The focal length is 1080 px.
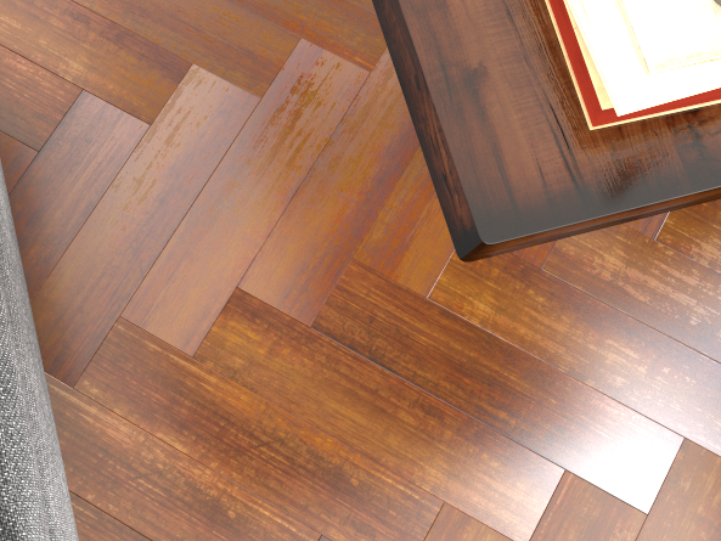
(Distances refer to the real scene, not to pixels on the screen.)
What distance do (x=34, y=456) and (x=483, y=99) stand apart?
0.71 m

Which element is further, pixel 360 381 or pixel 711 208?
pixel 711 208

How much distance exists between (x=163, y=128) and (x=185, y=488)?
60 cm

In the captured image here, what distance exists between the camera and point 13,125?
5.79 feet

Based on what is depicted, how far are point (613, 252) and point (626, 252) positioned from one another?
2 cm

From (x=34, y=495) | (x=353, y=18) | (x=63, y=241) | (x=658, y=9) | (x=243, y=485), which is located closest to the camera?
(x=658, y=9)

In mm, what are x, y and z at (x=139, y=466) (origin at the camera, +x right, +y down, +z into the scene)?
(-332, 294, 1589)

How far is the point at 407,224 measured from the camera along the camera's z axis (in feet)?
5.76

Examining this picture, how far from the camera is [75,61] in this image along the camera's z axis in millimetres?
1812

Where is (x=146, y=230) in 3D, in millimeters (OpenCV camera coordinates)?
(-345, -65, 1719)

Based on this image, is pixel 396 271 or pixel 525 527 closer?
pixel 525 527

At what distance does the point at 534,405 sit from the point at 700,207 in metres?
0.44

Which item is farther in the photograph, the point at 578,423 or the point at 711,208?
the point at 711,208

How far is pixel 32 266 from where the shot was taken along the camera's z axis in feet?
5.52

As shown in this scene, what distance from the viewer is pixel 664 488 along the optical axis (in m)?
1.64

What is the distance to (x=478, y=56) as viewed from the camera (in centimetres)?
100

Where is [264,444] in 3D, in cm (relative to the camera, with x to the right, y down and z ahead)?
(-15, 26, 162)

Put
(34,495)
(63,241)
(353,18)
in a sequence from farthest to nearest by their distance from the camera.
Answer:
(353,18) → (63,241) → (34,495)

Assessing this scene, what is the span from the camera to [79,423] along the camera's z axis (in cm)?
160

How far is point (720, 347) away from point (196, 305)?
2.68 feet

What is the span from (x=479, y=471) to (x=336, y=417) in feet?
0.75

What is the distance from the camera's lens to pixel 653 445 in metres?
1.66

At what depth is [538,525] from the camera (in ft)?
5.27
